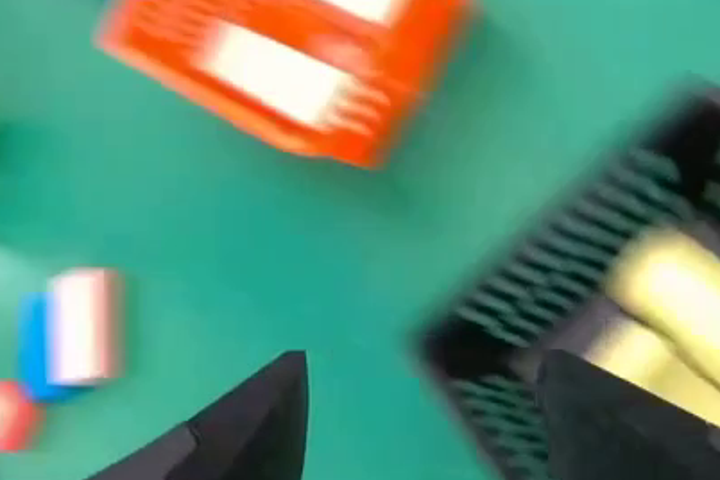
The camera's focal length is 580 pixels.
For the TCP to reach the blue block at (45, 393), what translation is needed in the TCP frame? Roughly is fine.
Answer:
Left: 19 centimeters, then down: 12 centimeters, then forward: 18 centimeters.
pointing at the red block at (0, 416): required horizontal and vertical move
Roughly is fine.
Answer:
Left: 22 centimeters, then down: 13 centimeters.
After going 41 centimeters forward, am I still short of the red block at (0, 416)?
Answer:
No.
